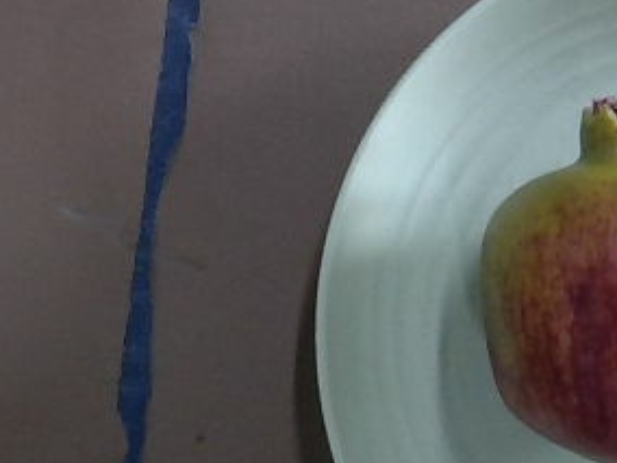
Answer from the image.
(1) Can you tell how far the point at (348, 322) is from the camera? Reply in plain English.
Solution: 278 millimeters.
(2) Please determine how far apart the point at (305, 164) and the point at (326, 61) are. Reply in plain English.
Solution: ~32 millimeters
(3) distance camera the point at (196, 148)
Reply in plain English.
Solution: The point at (196, 148) sits about 304 millimeters away.
